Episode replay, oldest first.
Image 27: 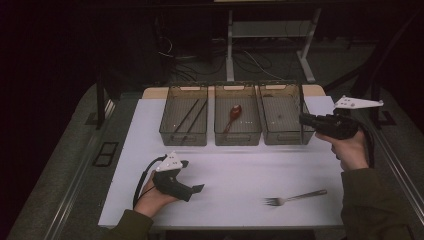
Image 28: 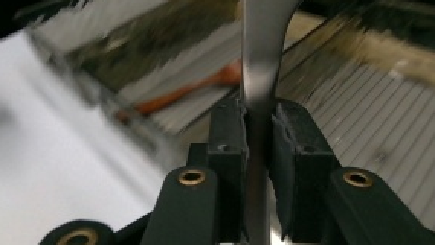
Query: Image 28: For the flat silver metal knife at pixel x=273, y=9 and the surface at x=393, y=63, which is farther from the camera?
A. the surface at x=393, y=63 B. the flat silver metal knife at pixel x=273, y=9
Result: A.
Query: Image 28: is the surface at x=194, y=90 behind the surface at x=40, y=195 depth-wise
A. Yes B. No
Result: A.
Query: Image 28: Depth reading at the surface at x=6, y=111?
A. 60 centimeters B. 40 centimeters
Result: B.
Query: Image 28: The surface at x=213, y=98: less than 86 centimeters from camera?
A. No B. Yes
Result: B.
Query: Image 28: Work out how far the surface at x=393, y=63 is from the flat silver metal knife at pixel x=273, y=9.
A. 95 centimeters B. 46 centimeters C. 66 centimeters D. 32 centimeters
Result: D.
